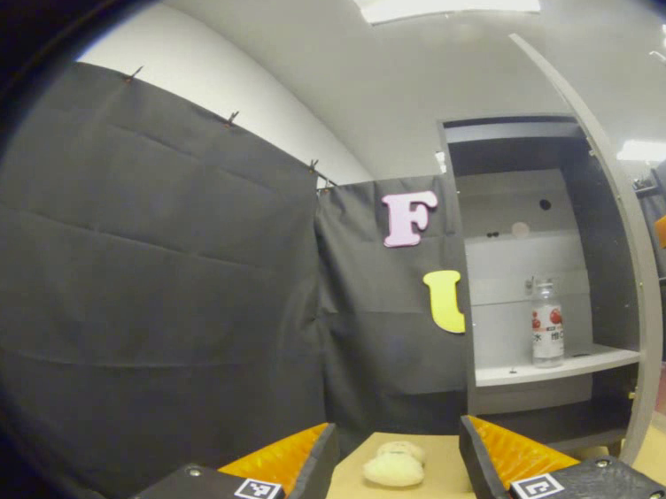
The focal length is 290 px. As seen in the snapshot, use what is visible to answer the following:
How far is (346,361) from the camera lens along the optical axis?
1.320m

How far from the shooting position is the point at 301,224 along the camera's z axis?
5.569 feet

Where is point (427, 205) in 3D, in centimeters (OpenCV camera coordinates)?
(54.7, -30.3, 159.0)

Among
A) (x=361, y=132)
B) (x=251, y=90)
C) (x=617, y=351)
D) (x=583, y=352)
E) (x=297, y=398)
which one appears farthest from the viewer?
(x=361, y=132)

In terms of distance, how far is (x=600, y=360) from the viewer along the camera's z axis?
0.343 meters

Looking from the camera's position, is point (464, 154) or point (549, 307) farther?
point (464, 154)

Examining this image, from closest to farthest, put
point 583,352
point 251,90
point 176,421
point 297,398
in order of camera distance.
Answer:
point 583,352, point 176,421, point 297,398, point 251,90

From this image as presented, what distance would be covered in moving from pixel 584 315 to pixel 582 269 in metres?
0.160

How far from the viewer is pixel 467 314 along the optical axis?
493mm

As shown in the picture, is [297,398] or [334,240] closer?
[297,398]

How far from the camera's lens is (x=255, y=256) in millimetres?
1309

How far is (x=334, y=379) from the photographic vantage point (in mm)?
1301

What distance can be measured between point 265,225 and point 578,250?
4.460 feet

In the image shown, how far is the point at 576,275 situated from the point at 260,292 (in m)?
1.240

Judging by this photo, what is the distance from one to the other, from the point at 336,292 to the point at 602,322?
125.5 centimetres

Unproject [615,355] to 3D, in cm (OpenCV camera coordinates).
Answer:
(59.0, 24.5, 33.0)

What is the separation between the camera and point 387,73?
2.368 metres

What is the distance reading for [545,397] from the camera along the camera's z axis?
1.766ft

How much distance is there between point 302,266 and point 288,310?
319 mm

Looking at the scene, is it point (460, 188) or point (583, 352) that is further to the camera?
point (460, 188)

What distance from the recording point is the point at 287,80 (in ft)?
8.392

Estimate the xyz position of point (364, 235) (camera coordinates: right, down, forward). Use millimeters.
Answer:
(181, -92, 1639)

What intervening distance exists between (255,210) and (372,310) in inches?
32.85
